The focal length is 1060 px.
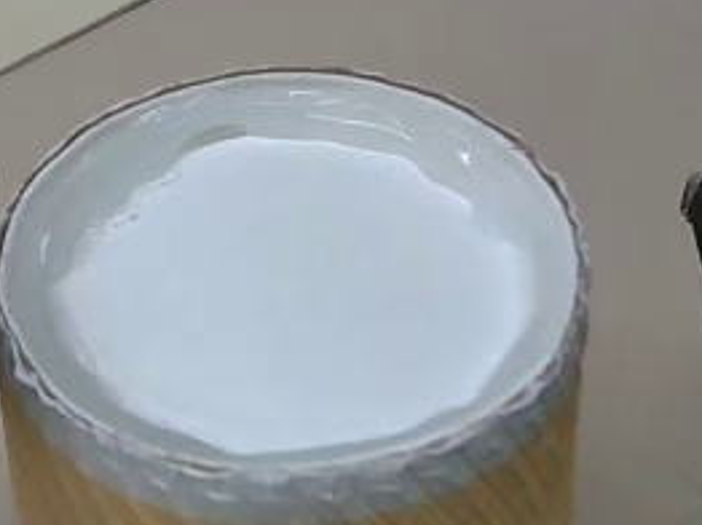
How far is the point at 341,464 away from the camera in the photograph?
0.078 metres

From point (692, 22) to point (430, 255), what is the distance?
205 mm

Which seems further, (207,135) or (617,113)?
(617,113)

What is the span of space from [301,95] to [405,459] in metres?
0.043

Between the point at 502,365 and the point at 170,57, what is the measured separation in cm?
19.3

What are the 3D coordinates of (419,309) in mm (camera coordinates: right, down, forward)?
(6, 4, 90)

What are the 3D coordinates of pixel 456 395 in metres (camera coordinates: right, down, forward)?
(0.008, 0.010, 0.083)

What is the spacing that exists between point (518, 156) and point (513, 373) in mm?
25

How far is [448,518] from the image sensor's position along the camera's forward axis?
8.3 cm

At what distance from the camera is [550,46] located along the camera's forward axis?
10.42 inches

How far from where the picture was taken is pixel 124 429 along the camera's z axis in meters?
0.075

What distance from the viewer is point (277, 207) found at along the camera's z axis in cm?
9.9

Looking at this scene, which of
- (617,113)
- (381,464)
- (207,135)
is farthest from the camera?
(617,113)

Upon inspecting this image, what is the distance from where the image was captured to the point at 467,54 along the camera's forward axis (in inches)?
10.34

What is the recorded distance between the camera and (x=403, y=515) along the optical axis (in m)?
0.080

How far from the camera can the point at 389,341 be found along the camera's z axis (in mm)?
87

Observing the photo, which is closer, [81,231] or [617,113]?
[81,231]

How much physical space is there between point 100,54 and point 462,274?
0.191m

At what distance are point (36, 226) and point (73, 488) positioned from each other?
24 millimetres

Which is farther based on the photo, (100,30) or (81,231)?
(100,30)

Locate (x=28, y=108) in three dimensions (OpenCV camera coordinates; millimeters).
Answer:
(-77, -36, 244)

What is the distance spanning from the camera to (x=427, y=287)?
92 mm

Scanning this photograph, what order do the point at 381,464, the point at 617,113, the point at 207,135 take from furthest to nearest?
the point at 617,113 > the point at 207,135 > the point at 381,464
